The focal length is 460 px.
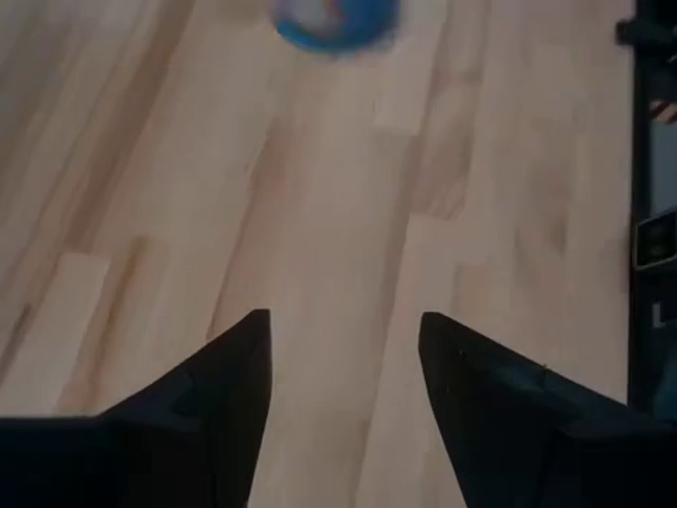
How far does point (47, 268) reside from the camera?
14.18 inches

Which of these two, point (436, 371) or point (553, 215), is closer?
point (436, 371)

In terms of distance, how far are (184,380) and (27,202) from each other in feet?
1.306

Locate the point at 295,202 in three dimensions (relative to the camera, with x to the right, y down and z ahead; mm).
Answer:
(-38, -45, 401)

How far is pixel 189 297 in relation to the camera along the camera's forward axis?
1.200 ft

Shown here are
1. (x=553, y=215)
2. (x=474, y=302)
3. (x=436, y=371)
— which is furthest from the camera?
(x=553, y=215)

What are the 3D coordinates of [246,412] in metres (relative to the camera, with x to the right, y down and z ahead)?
(-0.016, 0.027, 0.078)

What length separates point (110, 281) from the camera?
14.27 inches

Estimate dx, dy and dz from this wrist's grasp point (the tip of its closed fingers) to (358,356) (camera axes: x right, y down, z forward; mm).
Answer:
(12, 62, 257)

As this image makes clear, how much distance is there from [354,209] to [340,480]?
218mm

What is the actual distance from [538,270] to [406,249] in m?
0.116

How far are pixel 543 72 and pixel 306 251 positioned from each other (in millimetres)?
311

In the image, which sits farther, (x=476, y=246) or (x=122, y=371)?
(x=476, y=246)

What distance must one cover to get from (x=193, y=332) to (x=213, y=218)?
99mm

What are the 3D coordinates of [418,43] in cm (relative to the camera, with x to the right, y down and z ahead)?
(8.1, -21.5, 47.1)

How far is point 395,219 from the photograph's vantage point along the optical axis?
406 mm

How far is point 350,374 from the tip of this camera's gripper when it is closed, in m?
0.262

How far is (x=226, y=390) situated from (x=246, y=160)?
14.36 inches

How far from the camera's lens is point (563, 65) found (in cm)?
48.0

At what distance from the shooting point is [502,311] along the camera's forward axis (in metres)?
0.390

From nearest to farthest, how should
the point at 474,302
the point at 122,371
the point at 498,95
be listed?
the point at 122,371, the point at 474,302, the point at 498,95

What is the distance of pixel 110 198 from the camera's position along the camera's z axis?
15.14 inches

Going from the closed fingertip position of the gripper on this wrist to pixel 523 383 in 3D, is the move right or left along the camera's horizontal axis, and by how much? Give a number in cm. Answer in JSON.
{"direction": "right", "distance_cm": 2.5}

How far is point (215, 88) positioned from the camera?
430mm

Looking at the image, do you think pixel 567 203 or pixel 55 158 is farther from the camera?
pixel 567 203

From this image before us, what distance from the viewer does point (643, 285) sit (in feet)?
1.311

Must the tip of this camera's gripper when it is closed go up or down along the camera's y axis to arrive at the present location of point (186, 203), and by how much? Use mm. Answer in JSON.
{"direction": "up", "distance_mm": 64}
